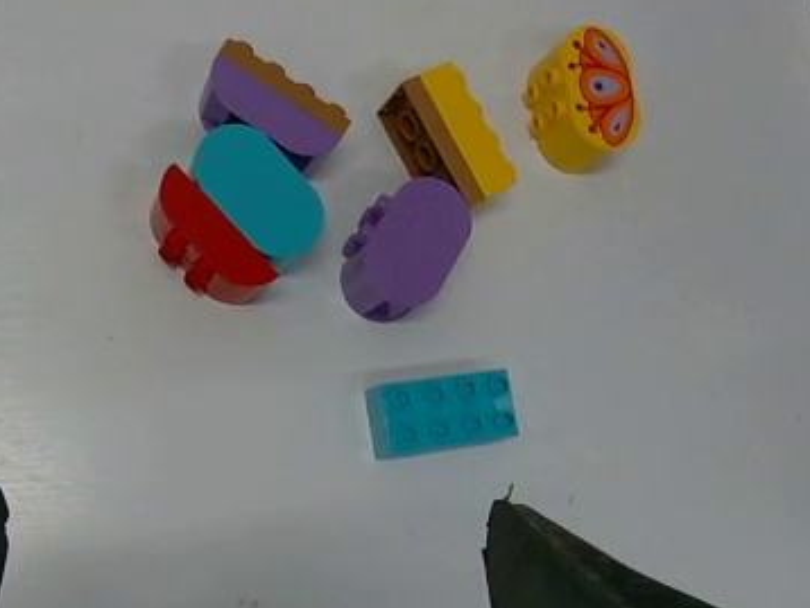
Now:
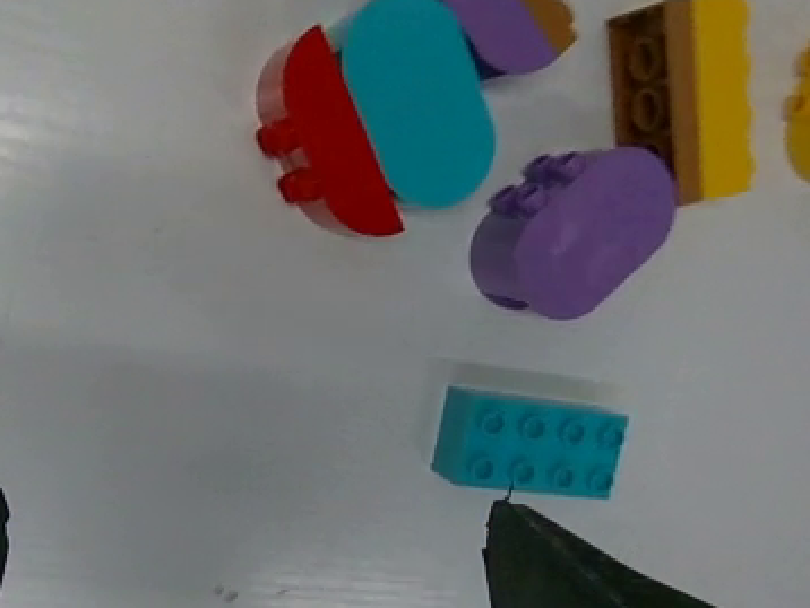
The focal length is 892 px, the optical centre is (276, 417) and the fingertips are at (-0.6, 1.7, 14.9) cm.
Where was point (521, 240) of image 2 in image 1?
[365, 260]
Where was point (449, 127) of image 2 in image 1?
[286, 200]
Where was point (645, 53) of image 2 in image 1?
[408, 121]
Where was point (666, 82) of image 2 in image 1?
[427, 134]
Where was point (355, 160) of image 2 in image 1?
[232, 242]
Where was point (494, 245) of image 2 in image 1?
[355, 280]
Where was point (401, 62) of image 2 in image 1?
[237, 169]
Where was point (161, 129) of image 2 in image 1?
[94, 271]
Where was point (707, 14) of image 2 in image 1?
[433, 83]
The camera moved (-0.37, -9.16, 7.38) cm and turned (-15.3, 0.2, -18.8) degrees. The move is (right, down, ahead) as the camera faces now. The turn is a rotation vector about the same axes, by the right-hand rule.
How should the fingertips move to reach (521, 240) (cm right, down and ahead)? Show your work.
Match in image 1: (365, 260)
Lens distortion: small
Without the rotation = (365, 260) rotated by (15.3, -0.2, 18.8) degrees = (460, 42)
Shift in y = 42 - 240 = -198 px
Pixels from centre = 42 - 417 = -375 px
Depth = (focal length × move down - pixels from centre × move ahead) / shift = (892 × (-9.16) - (-375) × 7.38) / (-198) = (-8170.72 - (-2767.5)) / (-198) = -5403.22 / (-198) = 27.3 cm
Right of the camera = (x - centre x) × depth / focal length = (521 - 276) × 27.3 / 892 = 7.5 cm
Down from the camera = (y - centre y) × depth / focal length = (240 - 417) × 27.3 / 892 = -5.4 cm
From the fingertips = (right, down, depth) - fingertips = (7.5, -5.4, 27.3) - (-0.6, 1.7, 14.9) = (8.1, -7.1, 12.4) cm
Would the fingertips close on that exact spot? no
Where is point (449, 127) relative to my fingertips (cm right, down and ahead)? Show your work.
Match in image 1: (286, 200)
Lens distortion: small
Without the rotation = (286, 200) rotated by (15.3, -0.2, 18.8) degrees = (402, -55)
Shift in y = -55 - 127 = -182 px
Pixels from centre = -55 - 417 = -472 px
Depth = (focal length × move down - pixels from centre × move ahead) / shift = (892 × (-9.16) - (-472) × 7.38) / (-182) = (-8170.72 - (-3483.36)) / (-182) = -4687.36 / (-182) = 25.8 cm
Right of the camera = (x - centre x) × depth / focal length = (449 - 276) × 25.8 / 892 = 5.0 cm
Down from the camera = (y - centre y) × depth / focal length = (127 - 417) × 25.8 / 892 = -8.4 cm
From the fingertips = (right, down, depth) - fingertips = (5.0, -8.4, 25.8) - (-0.6, 1.7, 14.9) = (5.6, -10.1, 10.9) cm
Would the fingertips close on that exact spot? no
